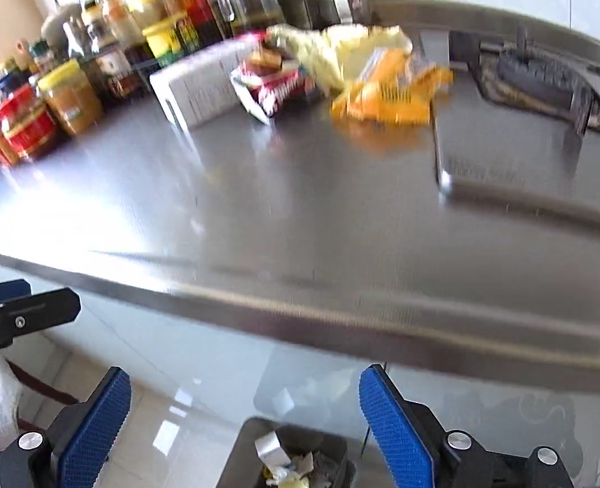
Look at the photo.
Need the closer of point (40,349) and point (39,18) to the camera. Point (39,18).
Please estimate how far point (39,18) lies from point (329,143). (in cm) 75.0 cm.
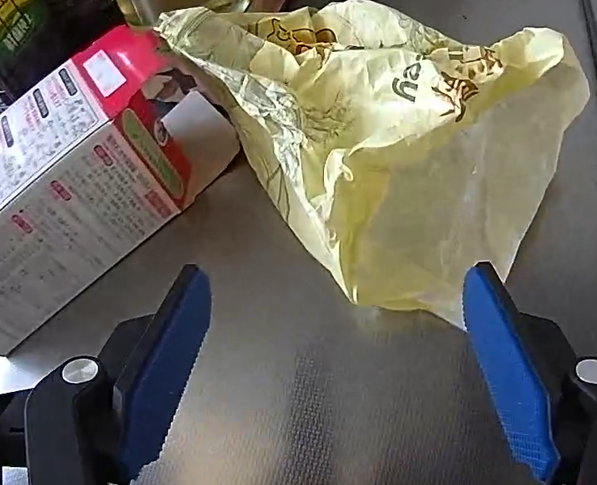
Need the closer of point (107,294) and point (589,298) to the camera. Point (589,298).
Please estimate how far point (198,451) lies from point (107,294). (in cm) 7.7 cm.
